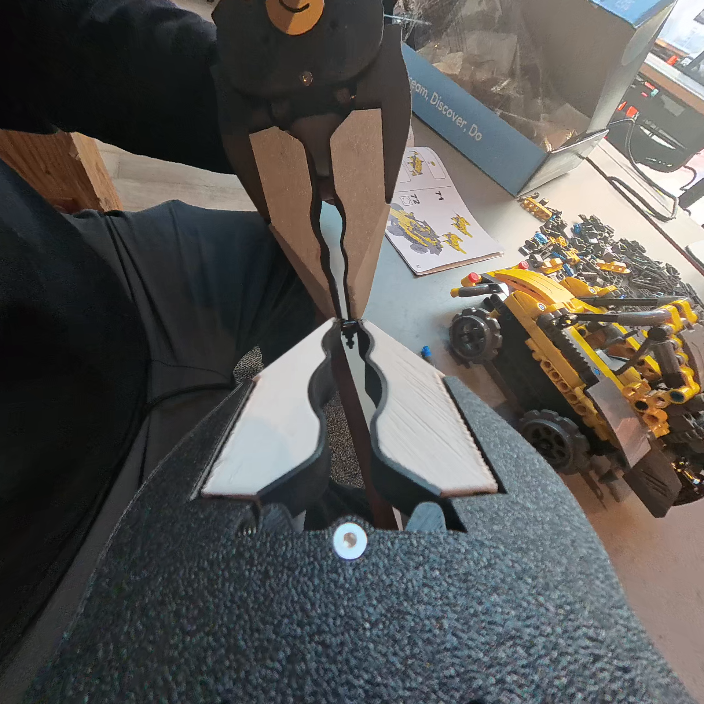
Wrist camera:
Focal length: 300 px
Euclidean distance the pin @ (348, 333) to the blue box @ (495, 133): 382 millimeters.
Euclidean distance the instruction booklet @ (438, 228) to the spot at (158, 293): 285 millimeters.
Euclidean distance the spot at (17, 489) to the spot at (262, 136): 204 millimeters.
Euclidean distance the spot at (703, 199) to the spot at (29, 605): 2810 millimeters.
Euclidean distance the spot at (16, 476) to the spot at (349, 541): 182 millimeters.
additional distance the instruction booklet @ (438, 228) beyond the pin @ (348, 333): 149 millimeters.
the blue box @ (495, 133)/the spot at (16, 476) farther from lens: The blue box @ (495, 133).
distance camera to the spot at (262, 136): 140 millimeters.
